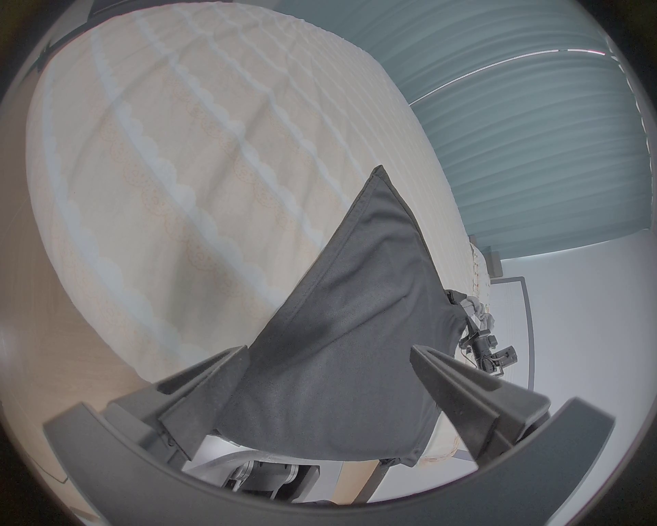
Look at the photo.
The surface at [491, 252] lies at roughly 142.3 cm from the camera.
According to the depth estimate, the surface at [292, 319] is 15.2 cm from the camera.
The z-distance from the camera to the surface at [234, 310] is 12.4 cm.
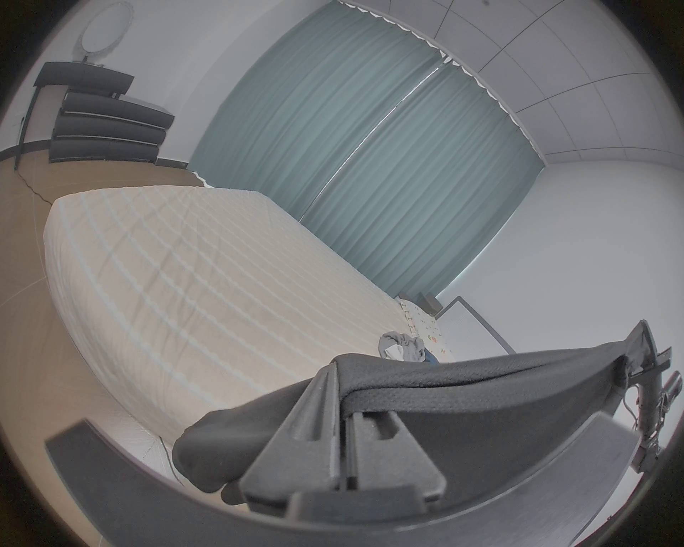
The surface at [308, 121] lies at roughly 150.1 cm from the camera.
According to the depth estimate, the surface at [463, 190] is 158.9 cm from the camera.
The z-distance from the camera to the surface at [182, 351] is 26.7 cm.
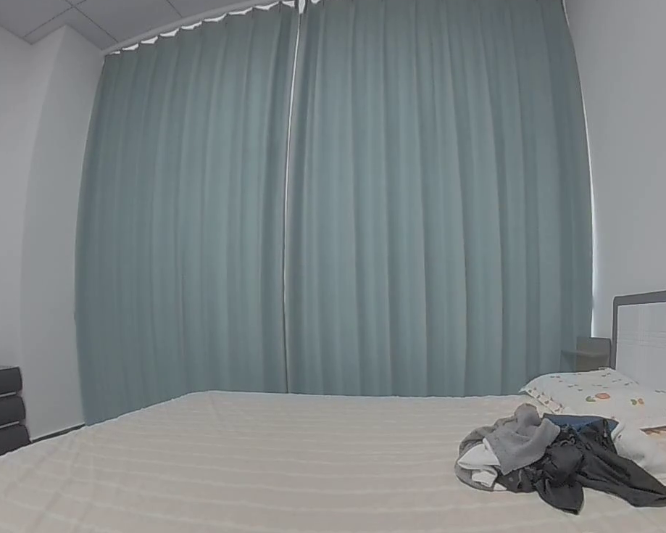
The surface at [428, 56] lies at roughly 215.7 cm from the camera.
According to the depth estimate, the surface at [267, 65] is 240.1 cm from the camera.
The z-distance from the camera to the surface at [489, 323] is 186.3 cm.
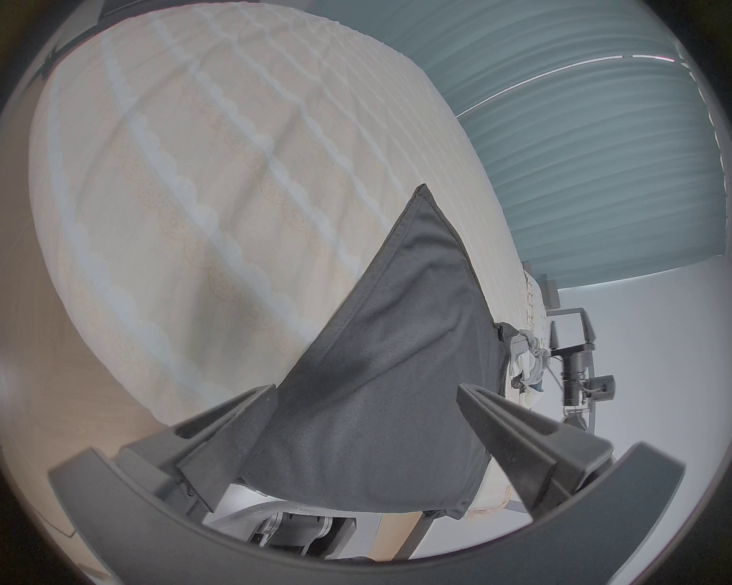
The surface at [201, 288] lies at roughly 10.2 cm from the camera.
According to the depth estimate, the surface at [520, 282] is 103.5 cm from the camera.
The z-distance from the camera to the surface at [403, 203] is 25.6 cm.
